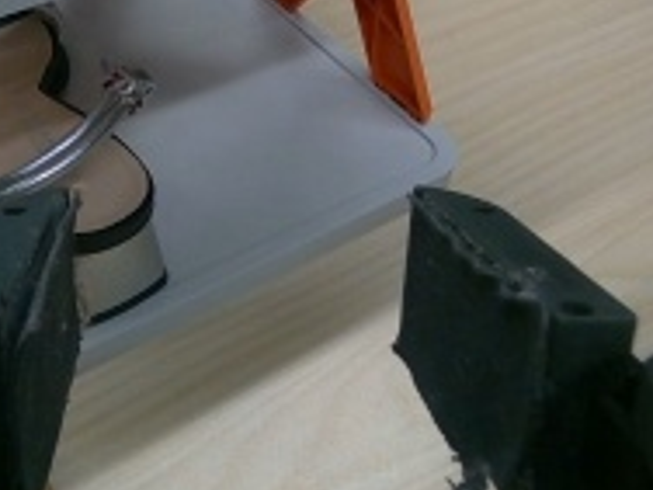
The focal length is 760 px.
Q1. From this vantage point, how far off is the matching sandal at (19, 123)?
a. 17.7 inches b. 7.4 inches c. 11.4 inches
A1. c. 11.4 inches

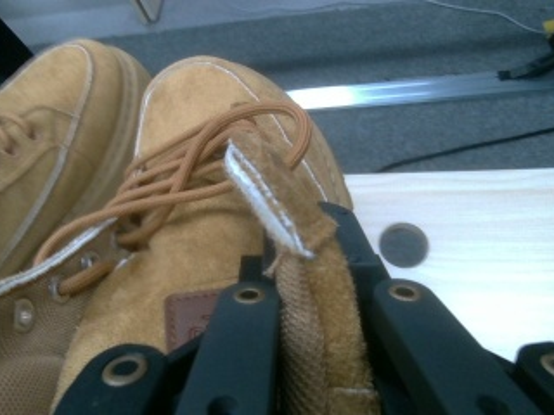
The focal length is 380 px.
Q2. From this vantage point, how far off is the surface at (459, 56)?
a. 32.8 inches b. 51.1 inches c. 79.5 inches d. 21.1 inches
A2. b. 51.1 inches

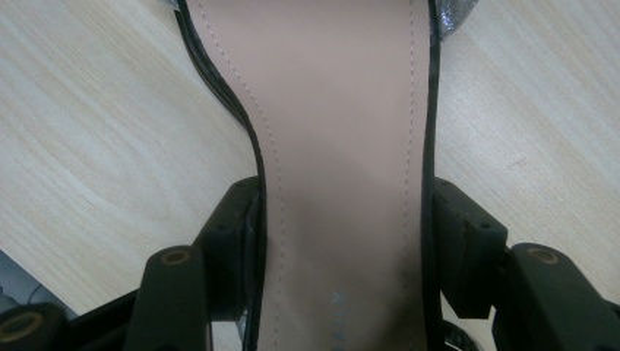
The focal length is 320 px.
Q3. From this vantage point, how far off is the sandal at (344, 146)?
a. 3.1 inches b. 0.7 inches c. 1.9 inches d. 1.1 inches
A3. a. 3.1 inches

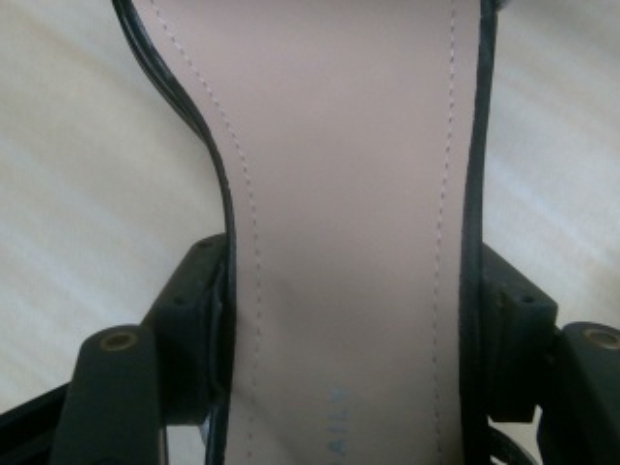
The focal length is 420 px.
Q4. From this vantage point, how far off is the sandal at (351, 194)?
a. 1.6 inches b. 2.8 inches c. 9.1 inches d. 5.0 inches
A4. b. 2.8 inches

